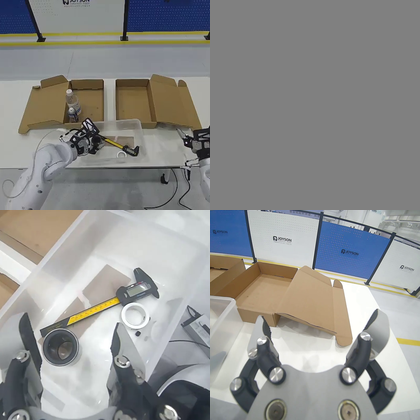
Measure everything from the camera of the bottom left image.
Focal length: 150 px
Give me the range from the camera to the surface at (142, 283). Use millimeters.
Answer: The surface at (142, 283) sits 295 mm from the camera.
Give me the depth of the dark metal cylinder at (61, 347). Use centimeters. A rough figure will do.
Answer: Measured from the camera, the dark metal cylinder at (61, 347) is 23 cm away.
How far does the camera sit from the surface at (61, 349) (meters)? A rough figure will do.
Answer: The z-distance from the camera to the surface at (61, 349) is 0.23 m.
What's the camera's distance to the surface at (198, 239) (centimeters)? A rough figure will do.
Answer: The surface at (198, 239) is at a depth of 37 cm.
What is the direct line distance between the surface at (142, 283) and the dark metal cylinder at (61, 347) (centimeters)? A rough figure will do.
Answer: A straight line from the surface at (142, 283) to the dark metal cylinder at (61, 347) would be 19 cm long.
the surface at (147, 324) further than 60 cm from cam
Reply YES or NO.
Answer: NO
